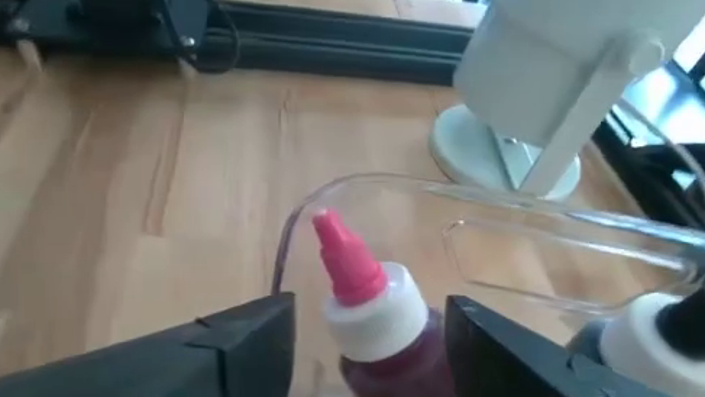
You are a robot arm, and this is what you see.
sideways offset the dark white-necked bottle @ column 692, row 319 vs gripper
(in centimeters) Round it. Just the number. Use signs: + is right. +8
